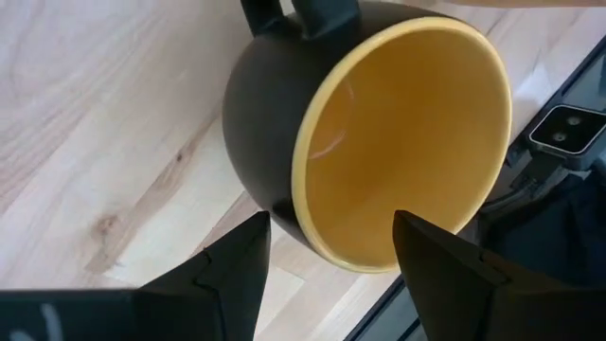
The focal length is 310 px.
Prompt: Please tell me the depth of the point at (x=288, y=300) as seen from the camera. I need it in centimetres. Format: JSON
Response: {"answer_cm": 25.3}

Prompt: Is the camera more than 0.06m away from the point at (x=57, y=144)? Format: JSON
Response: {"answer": true}

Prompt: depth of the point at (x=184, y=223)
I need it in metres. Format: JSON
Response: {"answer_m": 0.192}

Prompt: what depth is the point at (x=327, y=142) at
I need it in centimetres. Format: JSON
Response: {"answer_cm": 18.3}

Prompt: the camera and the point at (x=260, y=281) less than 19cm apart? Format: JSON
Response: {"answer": true}

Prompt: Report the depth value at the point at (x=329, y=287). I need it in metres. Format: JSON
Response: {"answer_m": 0.266}

